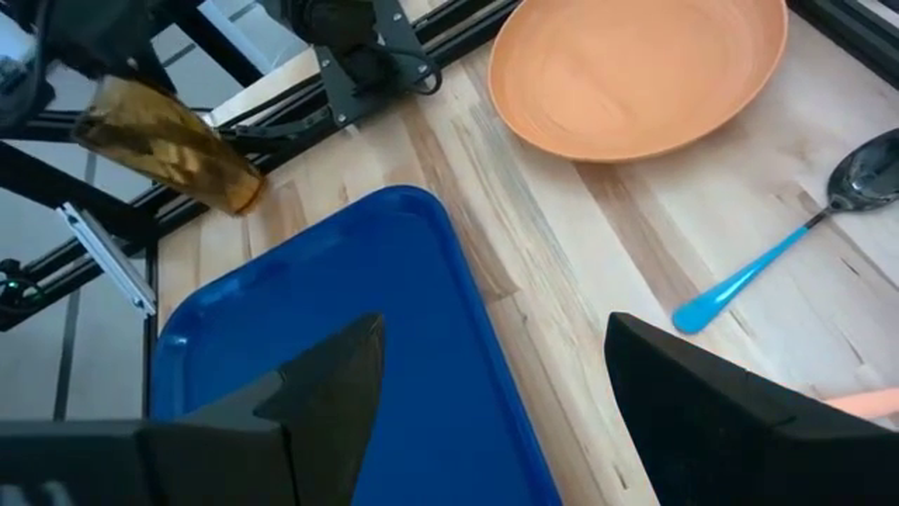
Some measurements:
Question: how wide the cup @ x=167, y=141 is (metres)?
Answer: 0.080 m, roughly.

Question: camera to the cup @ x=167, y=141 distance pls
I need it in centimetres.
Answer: Looks like 44.6 cm.

